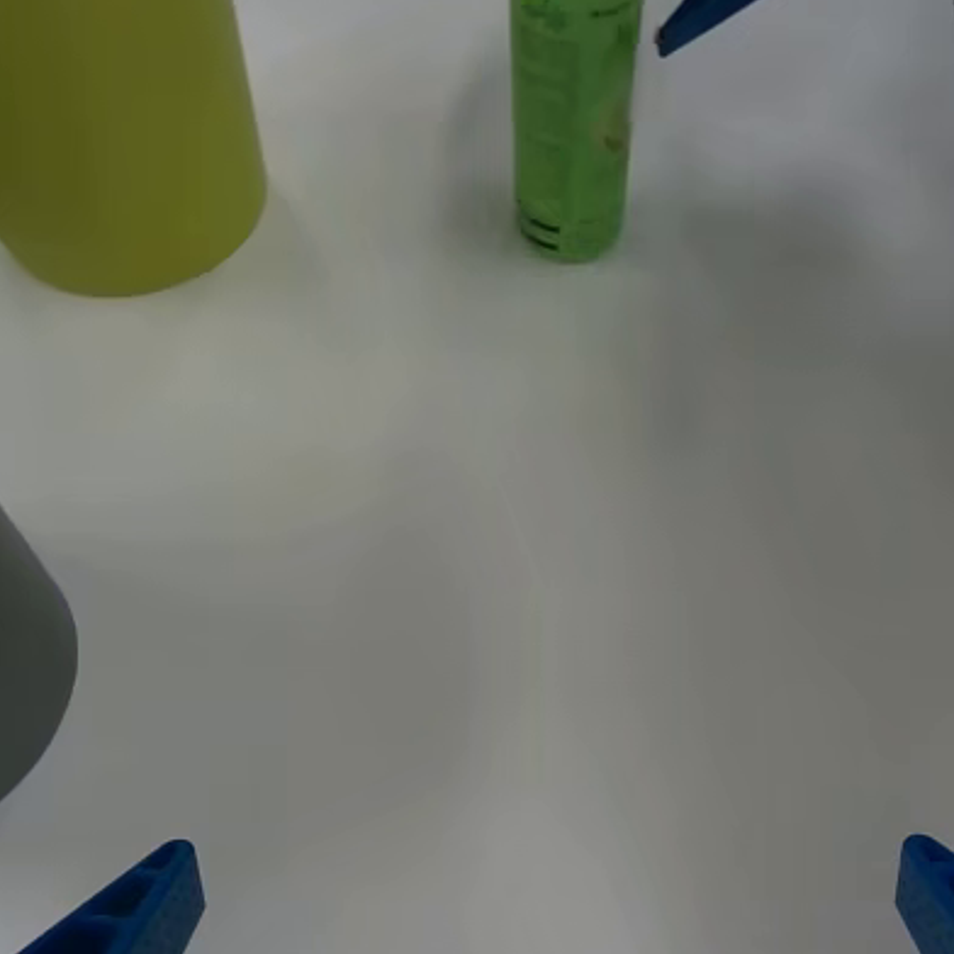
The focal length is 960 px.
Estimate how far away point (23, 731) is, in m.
0.390
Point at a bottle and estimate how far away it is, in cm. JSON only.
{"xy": [573, 79], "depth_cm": 42.7}
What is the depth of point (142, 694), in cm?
42.0
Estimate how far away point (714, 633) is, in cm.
42.7
